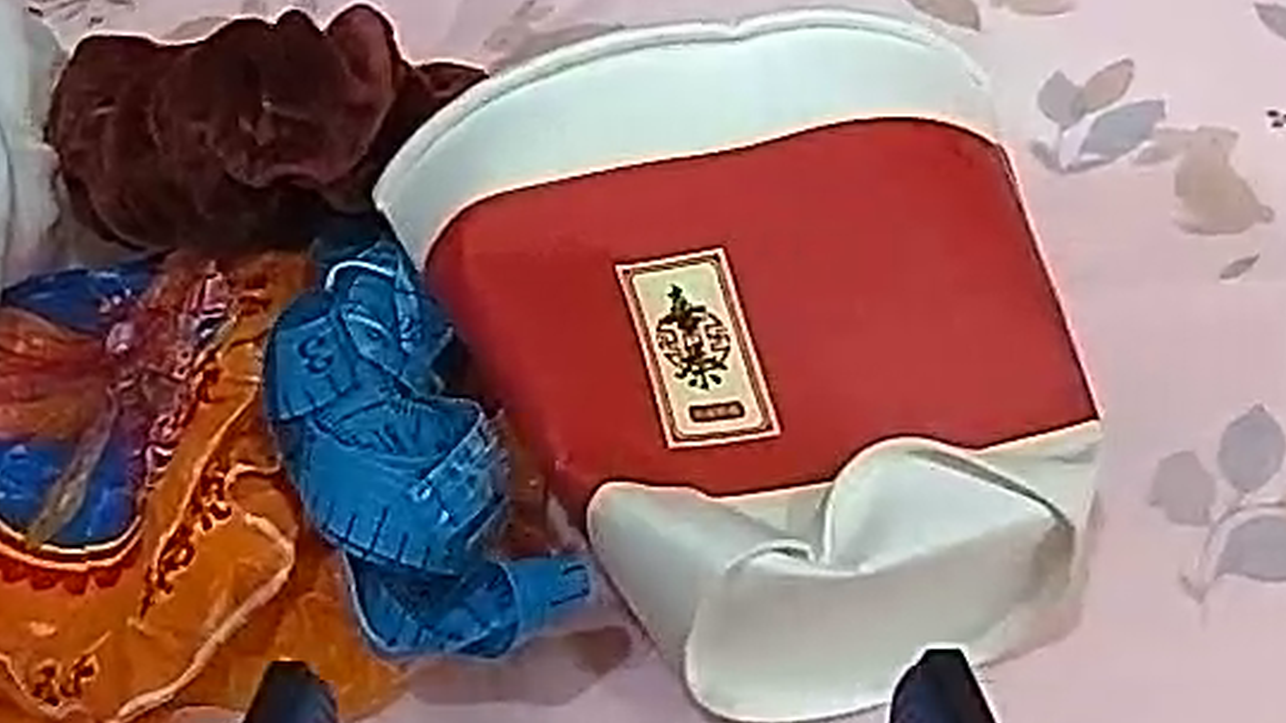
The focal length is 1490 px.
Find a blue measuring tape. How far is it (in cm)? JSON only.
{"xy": [399, 471], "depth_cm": 17.0}
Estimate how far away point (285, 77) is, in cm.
20.5
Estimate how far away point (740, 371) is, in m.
0.180
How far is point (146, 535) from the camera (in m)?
0.205
